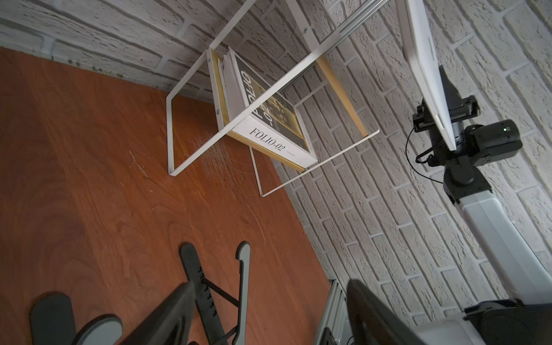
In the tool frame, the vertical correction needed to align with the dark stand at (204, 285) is 228 mm down.
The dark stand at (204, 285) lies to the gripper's left.
